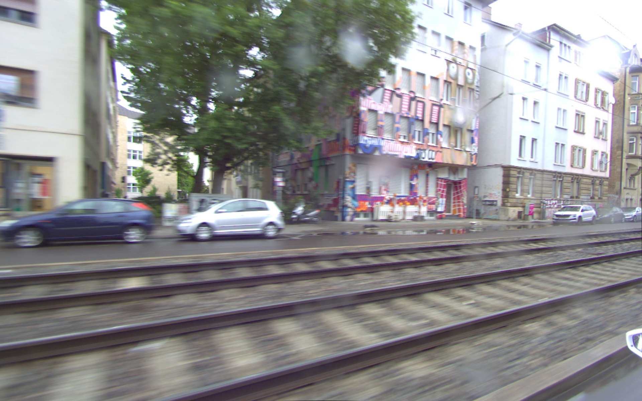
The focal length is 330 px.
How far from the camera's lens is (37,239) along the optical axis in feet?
31.6

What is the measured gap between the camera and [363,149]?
2151 centimetres

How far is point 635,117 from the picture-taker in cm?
3954

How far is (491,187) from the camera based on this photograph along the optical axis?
2920 centimetres

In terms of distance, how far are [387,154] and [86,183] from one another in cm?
1834

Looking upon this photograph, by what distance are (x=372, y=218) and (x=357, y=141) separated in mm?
5292

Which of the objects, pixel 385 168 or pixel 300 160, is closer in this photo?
pixel 385 168

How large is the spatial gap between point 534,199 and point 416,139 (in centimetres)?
1467

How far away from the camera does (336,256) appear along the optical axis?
8.15 meters

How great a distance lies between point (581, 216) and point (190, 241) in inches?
1173

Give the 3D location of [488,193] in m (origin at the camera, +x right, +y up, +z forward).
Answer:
(14.76, 0.81, 29.40)

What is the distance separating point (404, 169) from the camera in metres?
25.1

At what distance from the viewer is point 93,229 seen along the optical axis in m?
10.4

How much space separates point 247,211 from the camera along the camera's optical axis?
1278 cm

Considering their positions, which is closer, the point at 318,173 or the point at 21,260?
the point at 21,260

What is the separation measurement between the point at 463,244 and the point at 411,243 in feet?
5.45

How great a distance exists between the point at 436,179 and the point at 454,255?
19573mm

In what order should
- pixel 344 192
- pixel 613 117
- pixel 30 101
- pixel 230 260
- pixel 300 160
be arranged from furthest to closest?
pixel 613 117 > pixel 300 160 > pixel 344 192 > pixel 30 101 > pixel 230 260

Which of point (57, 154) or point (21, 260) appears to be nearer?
point (21, 260)

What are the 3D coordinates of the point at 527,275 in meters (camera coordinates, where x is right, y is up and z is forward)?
(4.22, -1.44, 6.82)

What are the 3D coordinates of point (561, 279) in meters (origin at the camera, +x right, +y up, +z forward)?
(4.70, -1.45, 6.51)

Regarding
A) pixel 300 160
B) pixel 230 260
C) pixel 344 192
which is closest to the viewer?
pixel 230 260

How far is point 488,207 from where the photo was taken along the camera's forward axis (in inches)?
1156
